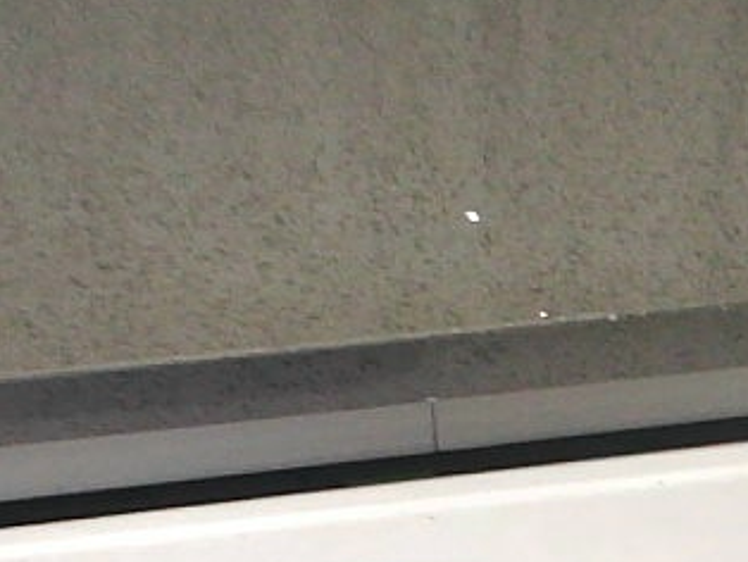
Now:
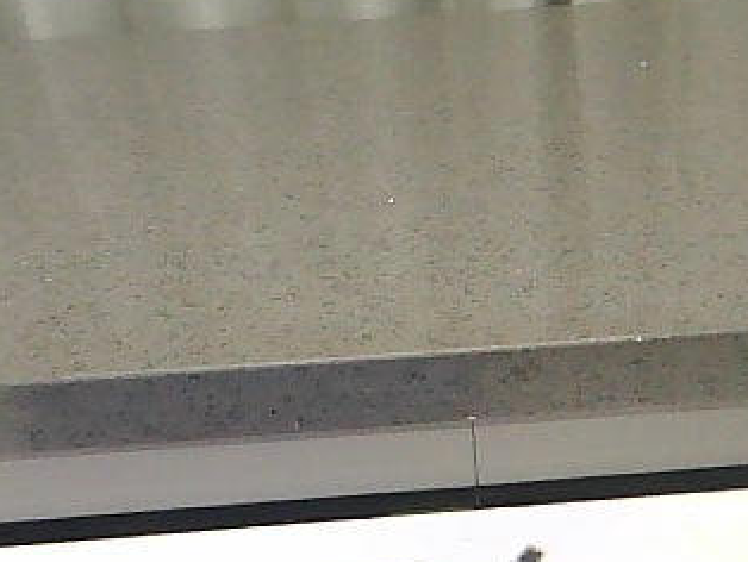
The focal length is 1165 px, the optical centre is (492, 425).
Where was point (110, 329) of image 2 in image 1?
[17, 306]
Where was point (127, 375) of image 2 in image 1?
[45, 374]
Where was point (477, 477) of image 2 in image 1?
[436, 445]
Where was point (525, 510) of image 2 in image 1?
[487, 479]
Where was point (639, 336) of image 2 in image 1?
[613, 313]
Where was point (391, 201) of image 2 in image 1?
[321, 107]
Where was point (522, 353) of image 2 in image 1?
[487, 334]
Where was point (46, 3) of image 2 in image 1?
out of view
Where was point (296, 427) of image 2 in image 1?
[239, 414]
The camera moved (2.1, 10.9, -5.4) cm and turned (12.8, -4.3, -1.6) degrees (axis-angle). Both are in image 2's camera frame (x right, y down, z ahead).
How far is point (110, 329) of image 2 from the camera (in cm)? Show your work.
Match in image 1: (17, 306)
Lens distortion: small
Corrected for the turn = (17, 306) rotated by (-12.8, 4.3, 1.6) degrees = (116, 555)
Parallax in y = 555 − 329 = 226 px
Pixels from centre = 555 − 425 = 130 px
Depth = (focal length × move down − pixels from centre × move ahead) / parallax = (1165 × 10.9 − 130 × (-5.4)) / 226 = (12698.5 − (-702)) / 226 = 13400.5 / 226 = 59.3 cm
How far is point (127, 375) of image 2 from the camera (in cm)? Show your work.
Match in image 1: (45, 374)
Lens distortion: small
Corrected for the turn = (45, 374) rotated by (-12.8, 4.3, 1.6) degrees = (135, 623)
Parallax in y = 623 − 375 = 248 px
Pixels from centre = 623 − 425 = 198 px
Depth = (focal length × move down − pixels from centre × move ahead) / parallax = (1165 × 10.9 − 198 × (-5.4)) / 248 = (12698.5 − (-1069.2)) / 248 = 13767.7 / 248 = 55.5 cm
